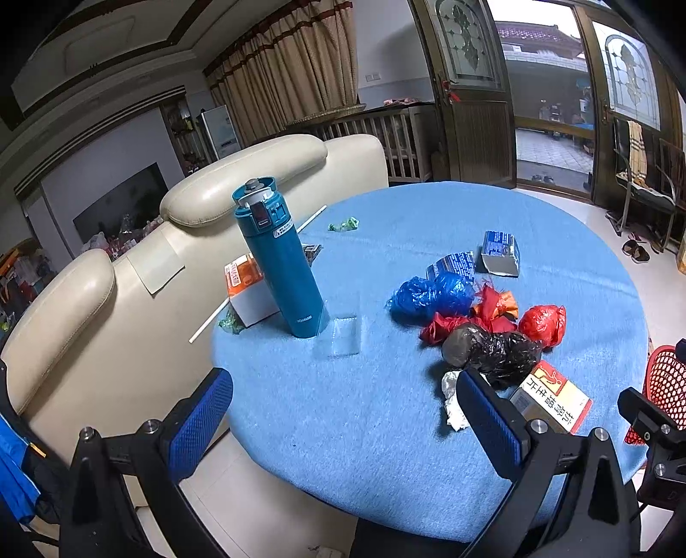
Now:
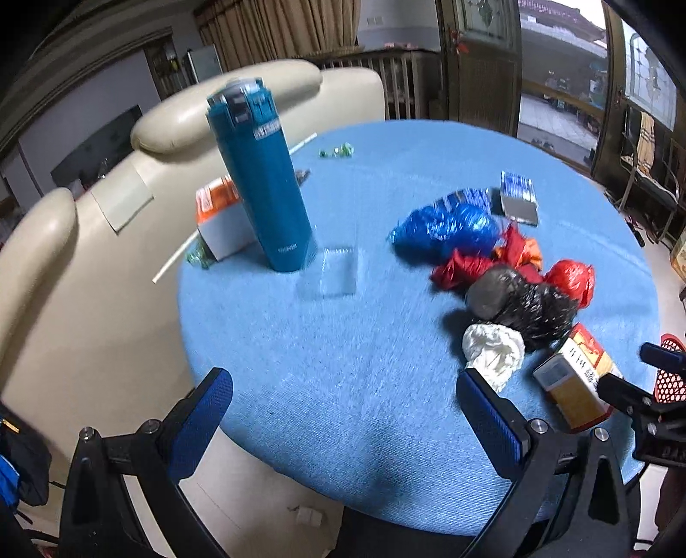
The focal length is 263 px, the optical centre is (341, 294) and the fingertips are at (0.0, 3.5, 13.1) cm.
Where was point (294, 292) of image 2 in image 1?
[311, 355]
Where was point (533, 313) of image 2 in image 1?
[497, 358]
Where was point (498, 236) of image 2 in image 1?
[474, 296]
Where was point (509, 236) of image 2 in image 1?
[484, 294]
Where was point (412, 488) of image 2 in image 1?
[402, 499]
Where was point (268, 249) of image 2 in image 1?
[289, 320]
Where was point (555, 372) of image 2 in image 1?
[520, 403]
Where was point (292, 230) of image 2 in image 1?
[307, 304]
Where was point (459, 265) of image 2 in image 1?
[439, 325]
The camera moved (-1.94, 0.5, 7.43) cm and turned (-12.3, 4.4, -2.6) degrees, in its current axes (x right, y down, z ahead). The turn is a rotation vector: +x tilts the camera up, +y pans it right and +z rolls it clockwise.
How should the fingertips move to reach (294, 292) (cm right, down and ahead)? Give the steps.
In image 1: (311, 355)
Lens distortion: small
Corrected for the turn = (311, 355) rotated by (12.3, -4.4, 2.6) degrees = (290, 296)
Disparity in x = 290 - 294 = -4 px, too small to triangulate
Depth by eye ≈ 28.8 cm
Right of the camera = (x - centre x) * depth / focal length = (294 - 341) * 28.8 / 263 = -5.1 cm
Down from the camera = (y - centre y) * depth / focal length = (292 - 294) * 28.8 / 263 = -0.2 cm
Offset = (right, down, depth) - fingertips = (-5.1, -0.2, 28.8) - (0.0, 3.5, 13.1) = (-5.1, -3.7, 15.7) cm
Would the fingertips close on that exact spot? no
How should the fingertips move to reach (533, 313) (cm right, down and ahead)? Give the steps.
In image 1: (497, 358)
Lens distortion: too large to triangulate
Depth by eye ≈ 17.0 cm
Right of the camera ≈ 15.4 cm
Down from the camera ≈ 1.5 cm
Offset = (right, down, depth) - fingertips = (15.4, 1.5, 17.0) - (0.0, 3.5, 13.1) = (15.4, -2.0, 3.9) cm
Would the fingertips close on that exact spot? no
